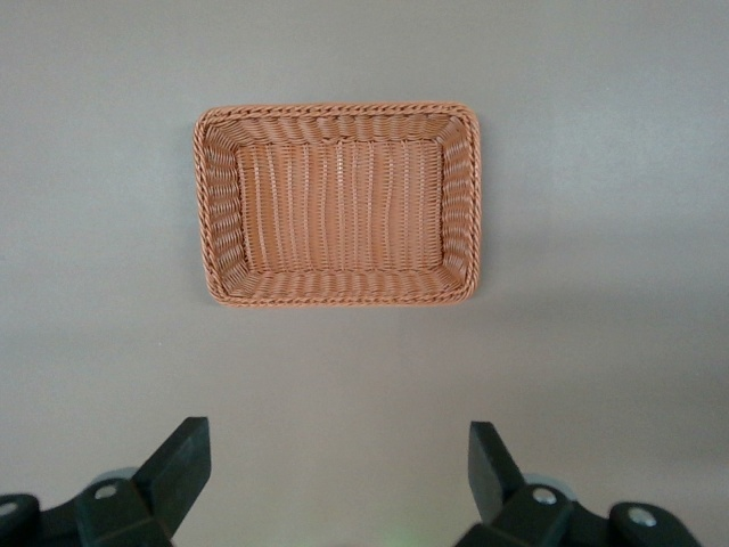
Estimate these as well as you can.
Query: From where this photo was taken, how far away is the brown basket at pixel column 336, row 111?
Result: 52.4 cm
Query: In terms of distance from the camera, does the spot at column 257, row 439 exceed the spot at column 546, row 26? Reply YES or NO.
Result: YES
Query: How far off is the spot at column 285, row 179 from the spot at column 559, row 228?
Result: 38.1 cm
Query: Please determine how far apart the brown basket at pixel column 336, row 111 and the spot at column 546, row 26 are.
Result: 29.7 cm
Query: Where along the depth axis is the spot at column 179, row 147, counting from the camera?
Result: 59.1 cm
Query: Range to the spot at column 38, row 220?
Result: 60.8 cm
